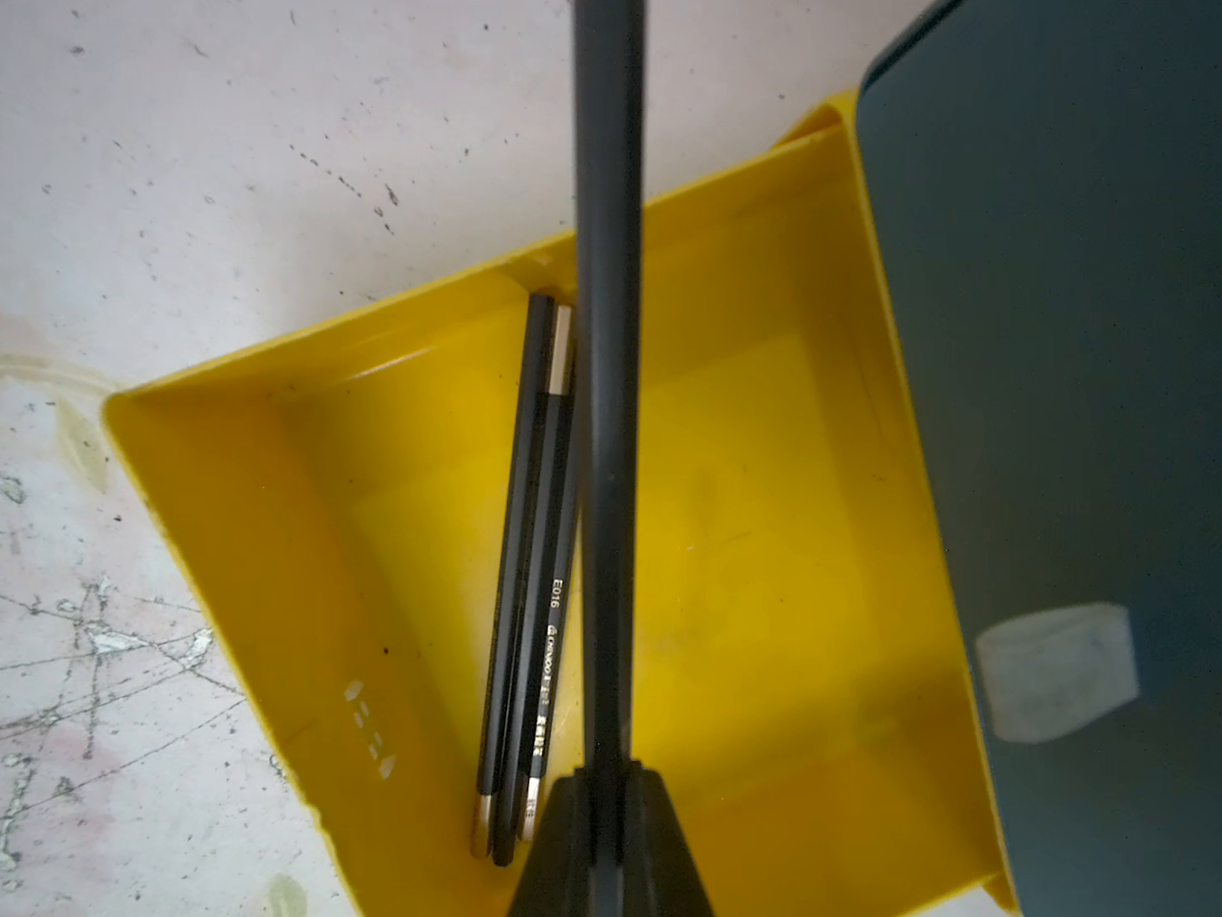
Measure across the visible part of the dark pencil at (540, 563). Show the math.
True size ≈ 17.6 cm
Opposite edges: (505, 864), (571, 310)
Size in pixels = √((571 - 505)² + (864 - 310)²) = 558 px
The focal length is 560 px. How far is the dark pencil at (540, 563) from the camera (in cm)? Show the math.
Depth = focal length × true size / size in pixels = 560 × 17.6 / 558 = 17.7 cm
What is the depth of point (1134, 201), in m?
0.07
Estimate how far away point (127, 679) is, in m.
0.18
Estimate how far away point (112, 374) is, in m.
0.17
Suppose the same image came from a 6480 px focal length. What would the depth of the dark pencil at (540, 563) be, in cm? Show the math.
Depth = focal length × true size / size in pixels = 6480 × 17.6 / 558 = 204.4 cm
